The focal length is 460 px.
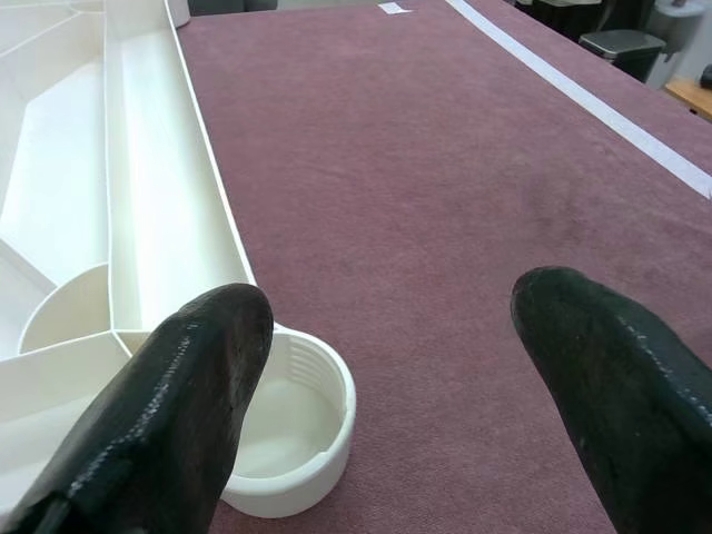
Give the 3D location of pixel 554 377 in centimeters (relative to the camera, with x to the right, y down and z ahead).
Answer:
(3.7, 2.1, 8.6)

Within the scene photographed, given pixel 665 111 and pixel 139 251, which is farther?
pixel 665 111

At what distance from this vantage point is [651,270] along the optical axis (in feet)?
0.84

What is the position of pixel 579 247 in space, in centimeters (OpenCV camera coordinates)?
(13.0, -1.1, 27.0)

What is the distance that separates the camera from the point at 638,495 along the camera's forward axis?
6.2cm

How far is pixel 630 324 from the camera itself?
0.07m

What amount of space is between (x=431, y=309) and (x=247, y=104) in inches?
10.54

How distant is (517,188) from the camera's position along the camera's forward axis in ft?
1.02

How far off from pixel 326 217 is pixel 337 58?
0.28 m

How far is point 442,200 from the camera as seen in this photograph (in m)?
0.30

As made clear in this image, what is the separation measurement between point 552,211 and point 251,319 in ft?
0.83

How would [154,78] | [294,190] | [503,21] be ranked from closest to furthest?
[294,190] < [154,78] < [503,21]

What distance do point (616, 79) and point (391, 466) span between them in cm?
45.4

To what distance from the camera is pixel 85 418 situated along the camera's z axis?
0.190ft

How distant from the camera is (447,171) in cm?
32.2

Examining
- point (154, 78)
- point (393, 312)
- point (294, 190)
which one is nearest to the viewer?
point (393, 312)

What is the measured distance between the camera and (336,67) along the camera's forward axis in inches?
18.19

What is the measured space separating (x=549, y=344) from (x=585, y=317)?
0.041 ft

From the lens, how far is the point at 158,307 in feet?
0.71

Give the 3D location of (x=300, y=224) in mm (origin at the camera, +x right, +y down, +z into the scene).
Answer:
(-36, -25, 276)

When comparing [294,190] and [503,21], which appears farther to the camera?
[503,21]

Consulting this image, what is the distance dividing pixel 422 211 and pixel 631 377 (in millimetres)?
228

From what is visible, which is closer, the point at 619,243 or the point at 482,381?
the point at 482,381
